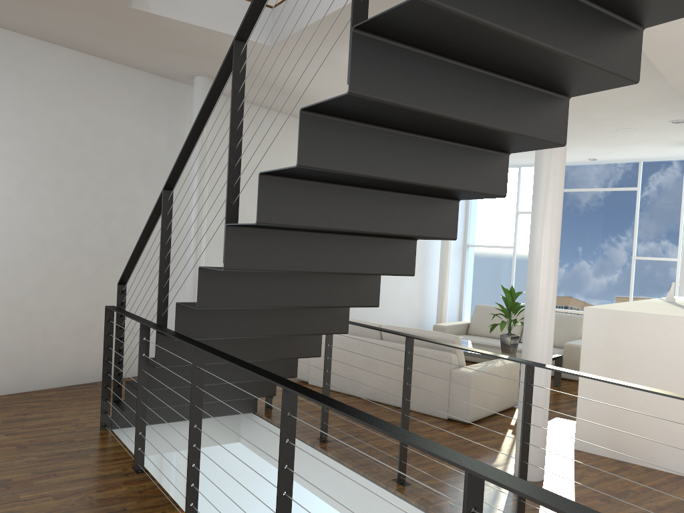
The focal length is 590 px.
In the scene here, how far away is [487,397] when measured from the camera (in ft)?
13.2

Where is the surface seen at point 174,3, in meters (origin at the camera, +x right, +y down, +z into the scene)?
(-0.99, -1.58, 3.50)

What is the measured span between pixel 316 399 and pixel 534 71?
116cm

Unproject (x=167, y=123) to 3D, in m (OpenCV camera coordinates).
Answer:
(-1.42, -1.20, 4.81)

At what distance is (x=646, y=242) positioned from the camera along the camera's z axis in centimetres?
731

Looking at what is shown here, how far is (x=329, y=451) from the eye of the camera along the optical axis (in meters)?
3.21

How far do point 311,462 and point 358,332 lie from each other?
1.39m

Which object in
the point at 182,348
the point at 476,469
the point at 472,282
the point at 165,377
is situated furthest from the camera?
the point at 472,282

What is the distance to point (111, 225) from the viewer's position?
449cm

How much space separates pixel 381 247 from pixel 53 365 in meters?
2.89

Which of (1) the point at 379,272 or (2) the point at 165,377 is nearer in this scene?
(1) the point at 379,272

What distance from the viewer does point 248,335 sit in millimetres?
2755

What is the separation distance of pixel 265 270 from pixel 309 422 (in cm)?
178

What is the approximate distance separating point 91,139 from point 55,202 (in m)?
0.53

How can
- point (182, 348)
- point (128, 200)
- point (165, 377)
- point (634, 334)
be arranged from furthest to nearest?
point (128, 200) > point (634, 334) > point (165, 377) > point (182, 348)

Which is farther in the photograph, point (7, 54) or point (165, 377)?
point (7, 54)

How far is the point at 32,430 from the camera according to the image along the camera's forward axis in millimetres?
3287

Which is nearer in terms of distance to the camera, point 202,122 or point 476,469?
point 476,469

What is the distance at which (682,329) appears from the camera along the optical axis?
3150 millimetres

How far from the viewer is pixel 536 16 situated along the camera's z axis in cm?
154

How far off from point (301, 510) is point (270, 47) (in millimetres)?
4676

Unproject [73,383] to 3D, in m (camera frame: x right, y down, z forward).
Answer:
(-1.97, 0.82, 4.34)

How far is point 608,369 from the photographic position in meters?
3.38
